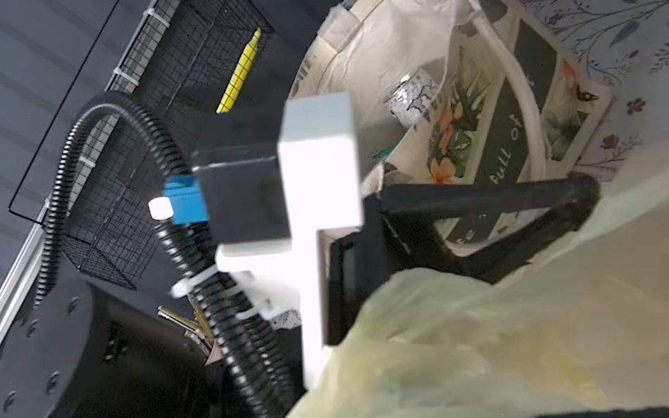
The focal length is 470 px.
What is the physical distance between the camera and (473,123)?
454 mm

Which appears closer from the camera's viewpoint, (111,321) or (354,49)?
(111,321)

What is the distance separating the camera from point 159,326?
0.18 meters

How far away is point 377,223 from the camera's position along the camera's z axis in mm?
208

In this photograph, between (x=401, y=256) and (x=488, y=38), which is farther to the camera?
(x=488, y=38)

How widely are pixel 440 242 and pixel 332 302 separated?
63mm

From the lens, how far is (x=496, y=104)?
0.46 metres

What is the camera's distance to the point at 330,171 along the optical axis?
0.405 ft

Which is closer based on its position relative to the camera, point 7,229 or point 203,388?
point 203,388

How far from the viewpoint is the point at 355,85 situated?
587 millimetres

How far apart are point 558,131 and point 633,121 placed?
72mm

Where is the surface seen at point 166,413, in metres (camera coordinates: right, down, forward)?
(-0.064, 0.072, 0.167)

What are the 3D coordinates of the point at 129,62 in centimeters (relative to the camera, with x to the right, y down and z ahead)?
(-28.8, -19.0, 62.2)

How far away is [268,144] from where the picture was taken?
12.1 cm

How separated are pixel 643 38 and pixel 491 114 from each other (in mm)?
227

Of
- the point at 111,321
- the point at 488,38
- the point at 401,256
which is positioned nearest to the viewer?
the point at 111,321

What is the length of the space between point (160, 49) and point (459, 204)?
0.57 metres

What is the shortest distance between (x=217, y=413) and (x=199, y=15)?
615 millimetres

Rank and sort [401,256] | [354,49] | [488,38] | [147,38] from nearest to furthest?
[401,256], [488,38], [354,49], [147,38]

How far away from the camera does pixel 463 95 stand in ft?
1.48

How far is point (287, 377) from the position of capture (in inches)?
6.46

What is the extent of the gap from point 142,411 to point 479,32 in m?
0.38

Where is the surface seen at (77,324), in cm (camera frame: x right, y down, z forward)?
(-9.3, 3.9, 15.6)
